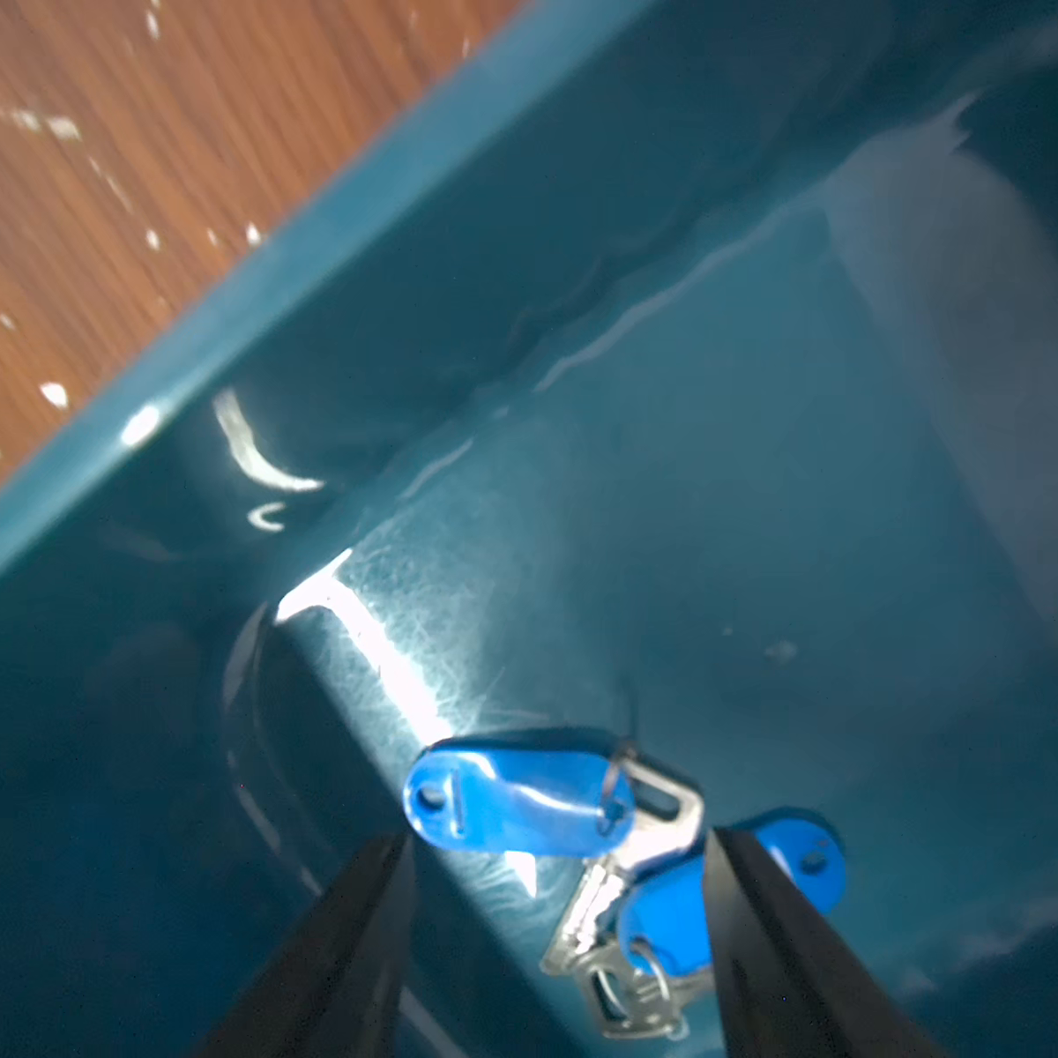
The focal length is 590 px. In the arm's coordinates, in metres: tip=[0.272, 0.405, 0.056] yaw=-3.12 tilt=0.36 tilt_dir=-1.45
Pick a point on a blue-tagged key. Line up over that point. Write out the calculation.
Blue-tagged key: pixel (486, 799)
Going straight down, the gripper lands at: (566, 786)
Offset right in the picture ≈ -0.017 m
Offset up in the picture ≈ -0.004 m
Picture right, in the arm's axes = (cos(yaw), sin(yaw)) = (cos(-3.12), sin(-3.12)) = (-1.000, -0.022)
Picture up, in the arm's axes = (-sin(yaw), cos(yaw)) = (0.022, -1.000)
Move = offset right × picture right + offset up × picture up = -0.017 × (-1.000, -0.022) + (-0.004) × (0.022, -1.000) = (0.017, 0.004) m
Goal = tip + move = (0.272, 0.405) + (0.017, 0.004) = (0.289, 0.409) m
Distance to move = √(0.017² + 0.004²) = 0.017 m
Lined up before moving (within 0.02 m)? 0.017 < 0.02, so yes
